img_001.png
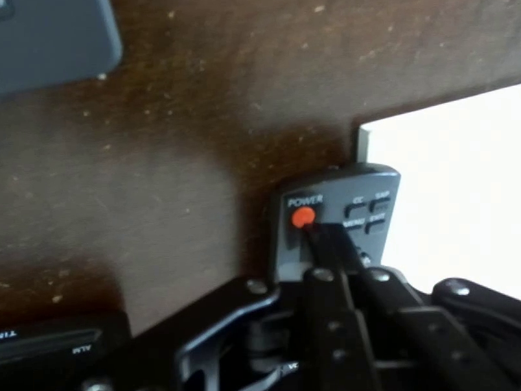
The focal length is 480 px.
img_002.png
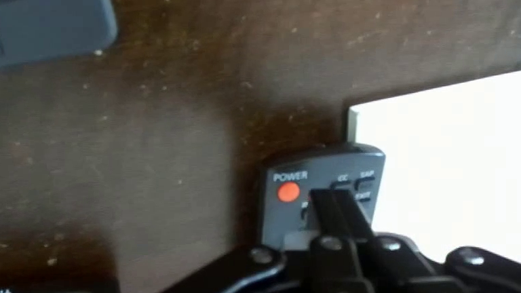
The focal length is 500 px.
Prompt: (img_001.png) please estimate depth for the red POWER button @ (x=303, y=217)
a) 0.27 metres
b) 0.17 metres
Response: b

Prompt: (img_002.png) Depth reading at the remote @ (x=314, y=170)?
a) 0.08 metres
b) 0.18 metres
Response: b

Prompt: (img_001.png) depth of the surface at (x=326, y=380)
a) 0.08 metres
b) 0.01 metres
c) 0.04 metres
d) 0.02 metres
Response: a

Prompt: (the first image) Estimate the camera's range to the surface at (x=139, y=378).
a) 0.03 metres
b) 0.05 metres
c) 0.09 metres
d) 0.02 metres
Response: c

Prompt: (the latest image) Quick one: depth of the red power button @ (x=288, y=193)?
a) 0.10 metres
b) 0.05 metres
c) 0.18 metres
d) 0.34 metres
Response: c

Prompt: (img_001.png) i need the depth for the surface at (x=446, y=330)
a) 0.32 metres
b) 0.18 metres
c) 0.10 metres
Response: c

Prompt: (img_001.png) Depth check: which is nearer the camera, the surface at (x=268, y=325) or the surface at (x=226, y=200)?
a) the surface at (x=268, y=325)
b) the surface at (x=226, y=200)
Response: a

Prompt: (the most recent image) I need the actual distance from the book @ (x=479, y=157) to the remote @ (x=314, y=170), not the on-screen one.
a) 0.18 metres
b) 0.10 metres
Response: b

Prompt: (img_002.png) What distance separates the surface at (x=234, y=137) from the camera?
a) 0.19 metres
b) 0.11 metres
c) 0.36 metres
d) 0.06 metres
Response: a

